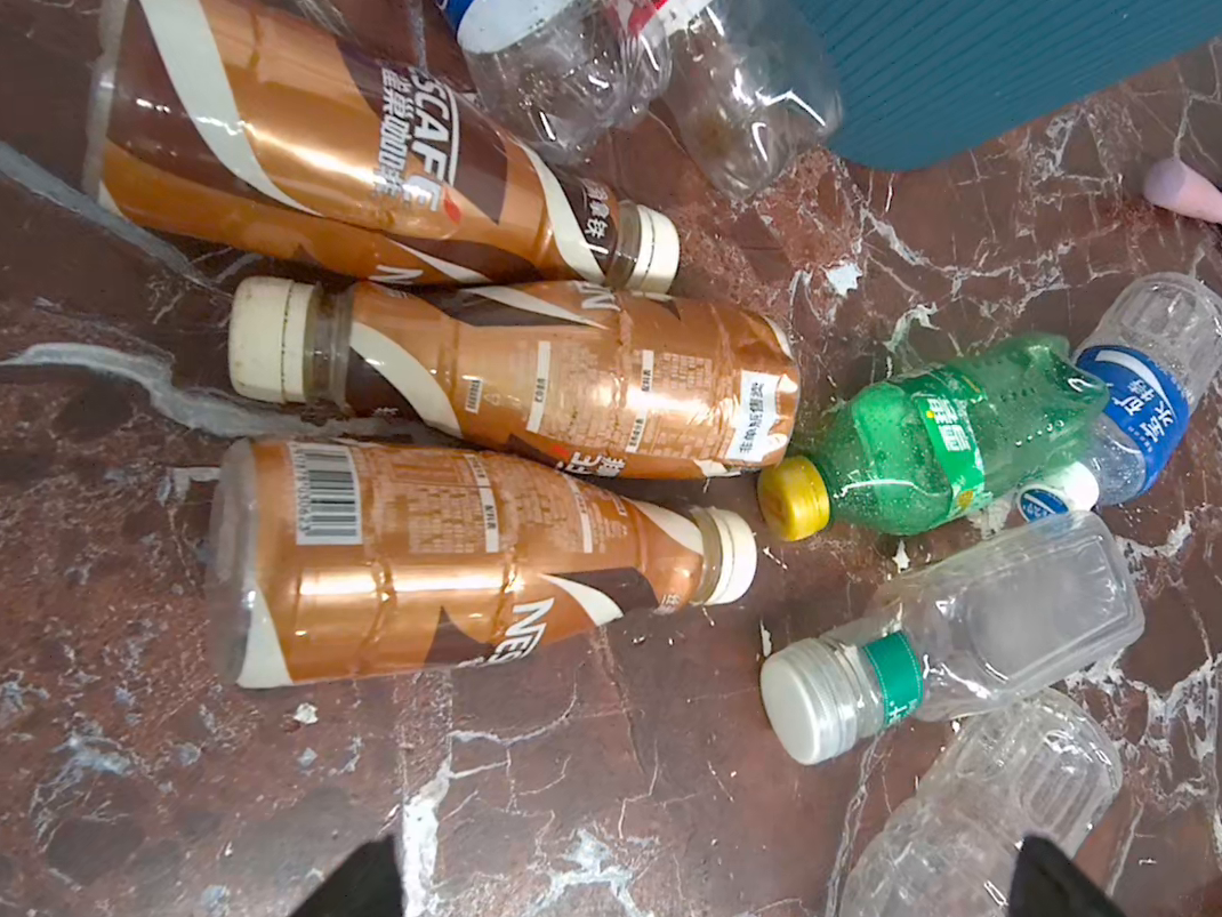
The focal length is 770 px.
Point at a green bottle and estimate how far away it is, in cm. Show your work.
Location: (940, 440)
Opposite edges: (901, 378), (962, 513)
Apparent size = sqrt((962 - 901)^2 + (513 - 378)^2) = 148 px
Actual size: about 5.6 cm
Depth = focal length * actual size / apparent size = 770 * 5.6 / 148 = 29.1 cm
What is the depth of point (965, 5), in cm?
26.5
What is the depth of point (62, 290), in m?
0.208
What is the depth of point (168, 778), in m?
0.209
